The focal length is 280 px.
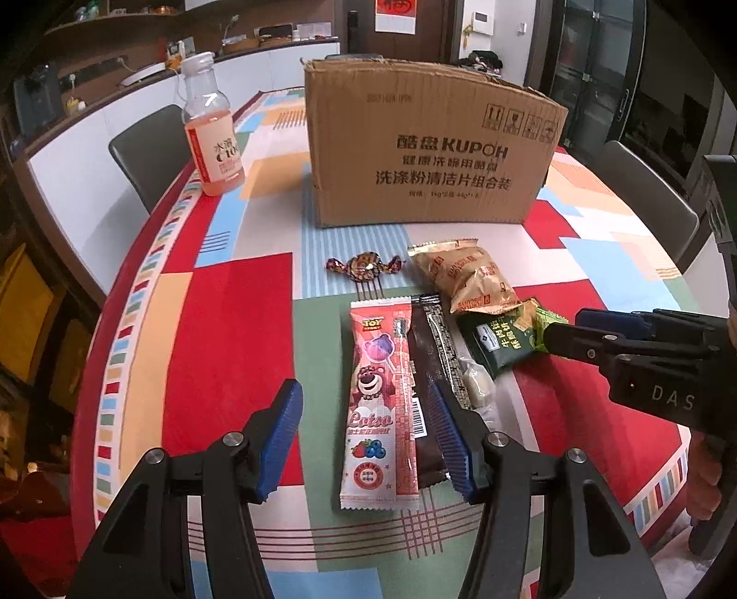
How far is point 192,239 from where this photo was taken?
0.850 ft

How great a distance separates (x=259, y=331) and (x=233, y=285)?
57 millimetres

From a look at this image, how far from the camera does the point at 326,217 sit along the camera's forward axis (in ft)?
0.81

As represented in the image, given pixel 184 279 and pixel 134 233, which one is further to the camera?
pixel 134 233

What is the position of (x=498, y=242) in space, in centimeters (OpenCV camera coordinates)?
(13.6, -7.2, 26.0)

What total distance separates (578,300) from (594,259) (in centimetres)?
9.9

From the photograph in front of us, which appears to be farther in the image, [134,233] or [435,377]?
[134,233]

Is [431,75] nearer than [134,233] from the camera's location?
Yes

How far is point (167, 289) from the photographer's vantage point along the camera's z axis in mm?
217

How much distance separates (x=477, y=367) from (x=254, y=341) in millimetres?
154

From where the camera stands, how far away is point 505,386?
0.17 metres

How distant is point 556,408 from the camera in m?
0.16

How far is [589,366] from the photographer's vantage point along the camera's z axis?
17.9 centimetres

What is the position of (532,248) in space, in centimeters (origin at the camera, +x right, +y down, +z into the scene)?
(17.8, -6.9, 25.9)

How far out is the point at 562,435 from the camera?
14.9cm

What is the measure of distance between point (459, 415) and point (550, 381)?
134 millimetres

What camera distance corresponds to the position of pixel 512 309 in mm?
197

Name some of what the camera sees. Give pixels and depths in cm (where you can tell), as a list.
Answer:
- pink bar (376, 405): 14.4 cm
- dark bar (428, 391)
- clear plastic bottle (209, 124)
- twisted candy (364, 267): 21.4 cm
